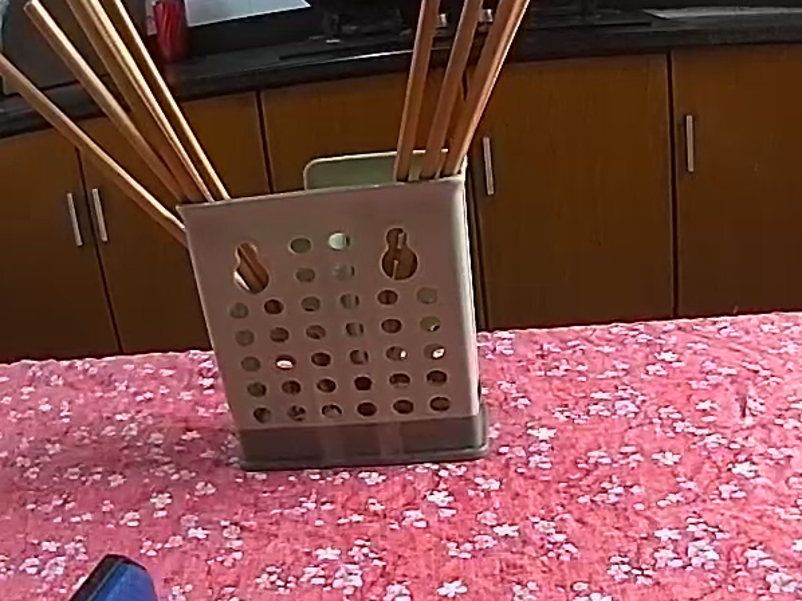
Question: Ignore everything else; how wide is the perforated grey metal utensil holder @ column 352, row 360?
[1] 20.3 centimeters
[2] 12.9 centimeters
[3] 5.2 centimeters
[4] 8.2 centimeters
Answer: 2

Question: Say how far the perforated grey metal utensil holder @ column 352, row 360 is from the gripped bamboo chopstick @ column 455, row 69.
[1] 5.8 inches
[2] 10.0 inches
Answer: 1

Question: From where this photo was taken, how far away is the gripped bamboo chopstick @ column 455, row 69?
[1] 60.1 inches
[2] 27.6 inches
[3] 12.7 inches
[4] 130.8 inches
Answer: 3

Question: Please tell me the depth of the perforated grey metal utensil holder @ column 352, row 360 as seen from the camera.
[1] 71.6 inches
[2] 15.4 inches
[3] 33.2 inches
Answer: 2

